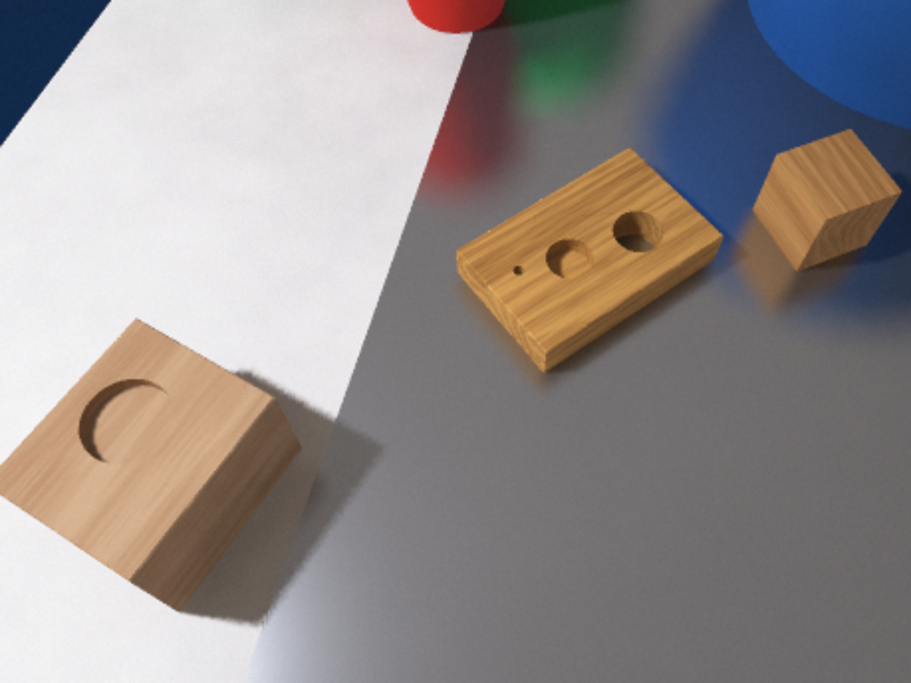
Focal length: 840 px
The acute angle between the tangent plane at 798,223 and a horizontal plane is 90°.
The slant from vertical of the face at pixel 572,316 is 90°.
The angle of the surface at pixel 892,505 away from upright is 90°.
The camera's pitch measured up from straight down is 29°.
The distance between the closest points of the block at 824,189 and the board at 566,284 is 1 inch.
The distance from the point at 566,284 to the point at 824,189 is 4 inches.
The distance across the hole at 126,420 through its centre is 1 inch.
